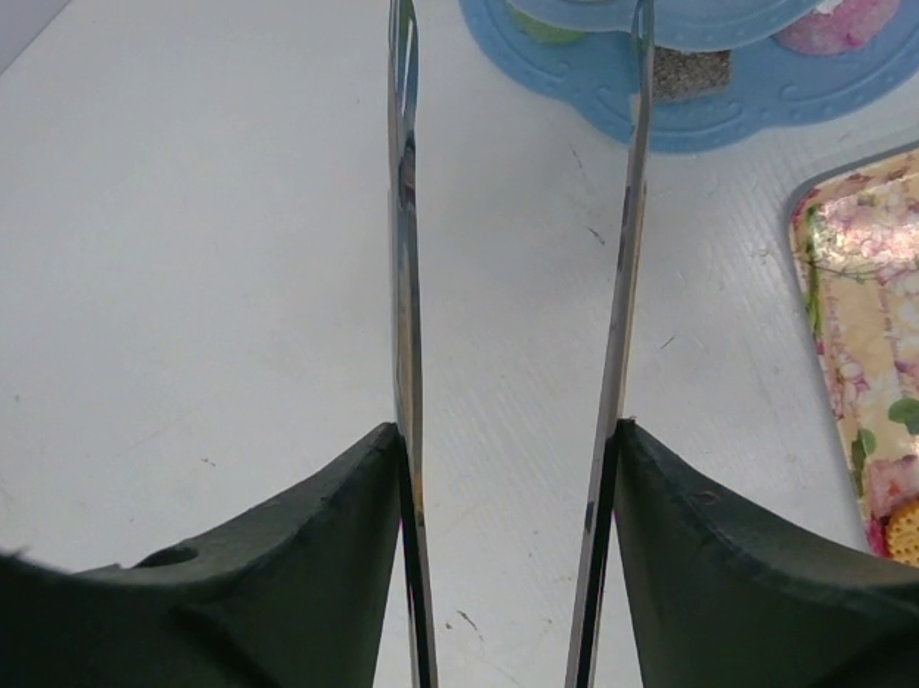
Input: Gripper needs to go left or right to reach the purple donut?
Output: right
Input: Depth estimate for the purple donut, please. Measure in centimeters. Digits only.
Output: 26.1
